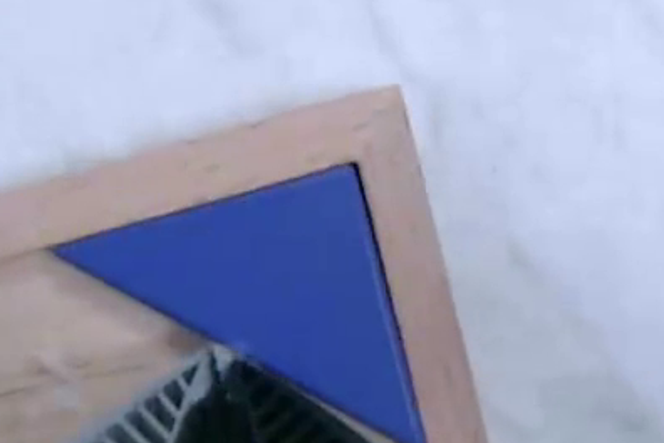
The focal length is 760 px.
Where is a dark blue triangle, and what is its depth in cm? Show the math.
Position in the image: (270, 269)
Edges: (239, 351), (339, 166)
Span in the image = √((339 - 239)² + (351 - 166)²) = 210 px
True span ≈ 3.4 cm
Depth = focal length × true span / span in the image = 760 × 3.4 / 210 = 12.3 cm
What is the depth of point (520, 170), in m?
0.12
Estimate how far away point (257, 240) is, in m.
0.12
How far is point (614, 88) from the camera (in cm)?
12.5
